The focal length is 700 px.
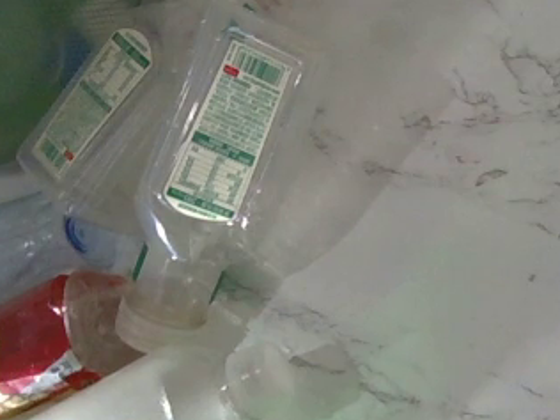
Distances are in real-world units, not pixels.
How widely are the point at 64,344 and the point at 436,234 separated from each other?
0.17 meters

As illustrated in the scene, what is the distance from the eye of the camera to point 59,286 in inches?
13.45

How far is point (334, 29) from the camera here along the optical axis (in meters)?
0.36

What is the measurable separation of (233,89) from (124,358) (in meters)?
0.14

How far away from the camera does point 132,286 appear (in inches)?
13.37

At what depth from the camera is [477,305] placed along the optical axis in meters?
0.30

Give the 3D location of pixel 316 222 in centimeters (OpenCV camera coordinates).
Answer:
(1.8, 0.6, 34.5)

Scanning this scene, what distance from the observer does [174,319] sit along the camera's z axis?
0.34m

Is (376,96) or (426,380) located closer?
(426,380)

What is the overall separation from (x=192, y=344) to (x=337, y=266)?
8.2cm

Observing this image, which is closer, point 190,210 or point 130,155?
point 190,210

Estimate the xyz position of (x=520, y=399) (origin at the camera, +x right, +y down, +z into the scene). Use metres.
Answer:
(0.100, 0.080, 0.277)

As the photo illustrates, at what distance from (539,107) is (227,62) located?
0.14 meters

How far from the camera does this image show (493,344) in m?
0.29

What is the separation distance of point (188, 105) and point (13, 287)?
0.501ft

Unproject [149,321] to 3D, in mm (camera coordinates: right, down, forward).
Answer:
(-60, 53, 335)

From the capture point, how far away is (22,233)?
1.205 feet

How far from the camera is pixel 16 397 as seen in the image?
0.35m

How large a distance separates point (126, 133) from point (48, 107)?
0.253 feet

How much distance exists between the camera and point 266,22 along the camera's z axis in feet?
0.99

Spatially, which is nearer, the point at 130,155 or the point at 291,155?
the point at 291,155
